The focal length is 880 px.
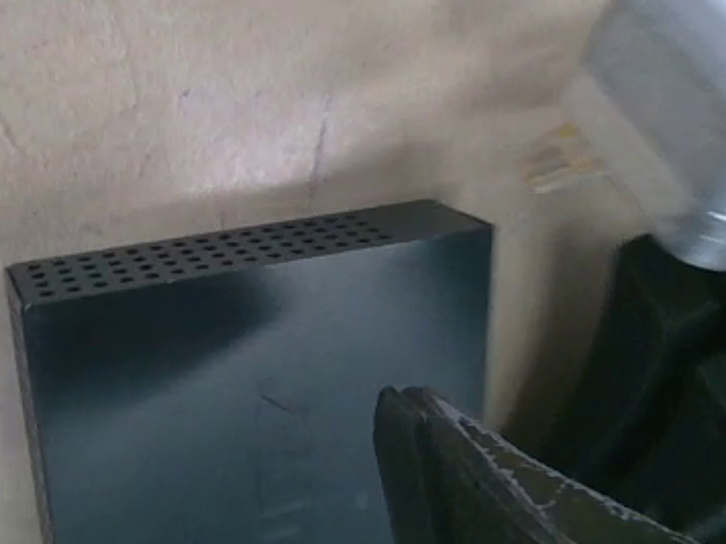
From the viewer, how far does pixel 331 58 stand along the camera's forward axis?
0.189 meters

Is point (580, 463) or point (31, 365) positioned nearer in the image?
point (31, 365)

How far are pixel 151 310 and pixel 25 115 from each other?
45 mm

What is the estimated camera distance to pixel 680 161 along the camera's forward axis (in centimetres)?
12.4

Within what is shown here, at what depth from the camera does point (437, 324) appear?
194 mm

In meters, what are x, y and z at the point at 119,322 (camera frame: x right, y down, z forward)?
(-0.045, 0.009, 0.158)

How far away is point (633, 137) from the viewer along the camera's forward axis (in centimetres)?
13.1

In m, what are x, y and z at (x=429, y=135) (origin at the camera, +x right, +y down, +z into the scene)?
(0.015, -0.032, 0.207)

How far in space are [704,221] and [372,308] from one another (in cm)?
7.7

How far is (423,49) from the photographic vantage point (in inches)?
7.84

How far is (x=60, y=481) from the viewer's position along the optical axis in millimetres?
162

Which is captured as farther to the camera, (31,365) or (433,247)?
(433,247)

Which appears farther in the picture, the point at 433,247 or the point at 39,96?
the point at 433,247

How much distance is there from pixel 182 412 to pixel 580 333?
125mm

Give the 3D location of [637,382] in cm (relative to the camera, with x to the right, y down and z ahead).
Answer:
(5.5, 2.2, 18.6)

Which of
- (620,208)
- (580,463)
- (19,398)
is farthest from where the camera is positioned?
(620,208)

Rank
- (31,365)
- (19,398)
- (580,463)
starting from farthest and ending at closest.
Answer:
(580,463)
(19,398)
(31,365)

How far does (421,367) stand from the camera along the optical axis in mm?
196

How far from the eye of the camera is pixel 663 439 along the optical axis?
184 mm

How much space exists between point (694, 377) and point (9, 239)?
5.18 inches

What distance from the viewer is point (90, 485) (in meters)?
0.165

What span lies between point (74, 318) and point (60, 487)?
35 mm

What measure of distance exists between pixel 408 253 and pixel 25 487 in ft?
0.321
